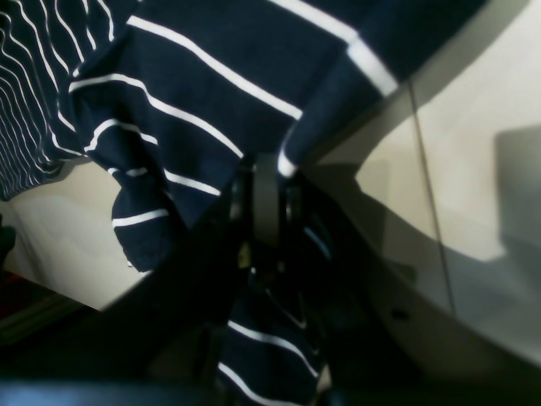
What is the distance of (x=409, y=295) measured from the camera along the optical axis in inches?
2.38

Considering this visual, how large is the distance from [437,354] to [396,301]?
0.039 ft

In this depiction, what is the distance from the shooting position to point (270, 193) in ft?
0.311

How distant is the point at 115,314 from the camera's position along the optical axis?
5.7 cm

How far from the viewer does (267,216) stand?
9.3 centimetres

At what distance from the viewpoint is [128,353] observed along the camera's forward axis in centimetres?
5.0

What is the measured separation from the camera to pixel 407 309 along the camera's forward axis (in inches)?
2.26

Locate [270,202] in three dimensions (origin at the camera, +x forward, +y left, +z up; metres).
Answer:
(0.094, 0.000, 0.000)

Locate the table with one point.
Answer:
(504, 84)

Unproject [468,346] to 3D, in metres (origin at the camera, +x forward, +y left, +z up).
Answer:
(0.050, -0.033, -0.024)

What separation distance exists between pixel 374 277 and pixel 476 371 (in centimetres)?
2.3

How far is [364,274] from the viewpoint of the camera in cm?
6.6

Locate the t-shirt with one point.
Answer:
[195,84]

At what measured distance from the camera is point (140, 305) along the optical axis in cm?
5.9
